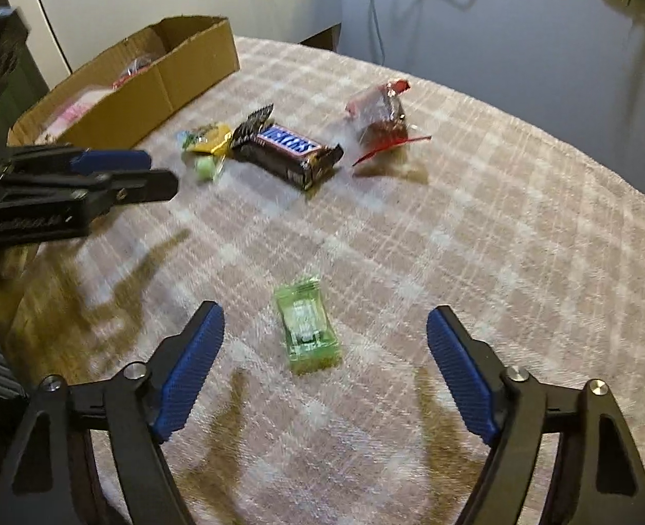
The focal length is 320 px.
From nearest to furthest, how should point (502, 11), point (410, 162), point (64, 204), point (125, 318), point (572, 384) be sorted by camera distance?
point (64, 204)
point (572, 384)
point (125, 318)
point (410, 162)
point (502, 11)

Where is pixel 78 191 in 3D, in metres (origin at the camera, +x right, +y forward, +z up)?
(-0.107, 0.106, 0.027)

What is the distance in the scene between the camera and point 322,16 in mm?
579

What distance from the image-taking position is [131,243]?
0.622 ft

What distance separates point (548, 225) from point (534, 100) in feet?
1.731

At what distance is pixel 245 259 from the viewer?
18.0 cm

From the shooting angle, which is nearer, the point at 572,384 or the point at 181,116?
the point at 572,384

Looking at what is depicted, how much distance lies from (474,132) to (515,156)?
1.56 inches

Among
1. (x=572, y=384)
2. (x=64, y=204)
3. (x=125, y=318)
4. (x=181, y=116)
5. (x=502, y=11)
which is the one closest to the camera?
(x=64, y=204)

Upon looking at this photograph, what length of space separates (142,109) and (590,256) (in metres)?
0.378

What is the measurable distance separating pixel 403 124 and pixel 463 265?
0.330 ft

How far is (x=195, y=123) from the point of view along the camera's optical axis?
25.1 centimetres

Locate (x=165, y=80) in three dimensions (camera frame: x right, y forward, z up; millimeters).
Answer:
(-145, 227, 162)

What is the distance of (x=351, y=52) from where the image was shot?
703 millimetres

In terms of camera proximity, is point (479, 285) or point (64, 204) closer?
point (64, 204)

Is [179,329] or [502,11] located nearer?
[179,329]

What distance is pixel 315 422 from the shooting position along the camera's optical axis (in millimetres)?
134

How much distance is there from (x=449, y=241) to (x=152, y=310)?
179mm

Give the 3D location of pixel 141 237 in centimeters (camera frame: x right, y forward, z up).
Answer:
(-12.4, 19.1, 1.4)

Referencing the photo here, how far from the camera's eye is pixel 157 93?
22.9 cm

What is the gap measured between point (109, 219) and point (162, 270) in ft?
0.255

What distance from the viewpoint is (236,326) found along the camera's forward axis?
0.524 ft

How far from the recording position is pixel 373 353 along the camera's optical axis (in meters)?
0.150
